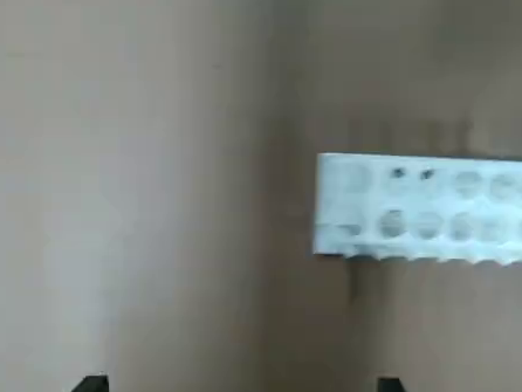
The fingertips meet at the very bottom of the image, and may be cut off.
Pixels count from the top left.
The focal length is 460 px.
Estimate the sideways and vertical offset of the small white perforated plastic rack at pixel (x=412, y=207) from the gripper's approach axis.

right by 11.8 cm; up by 4.7 cm

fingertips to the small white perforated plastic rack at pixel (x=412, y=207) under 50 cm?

yes

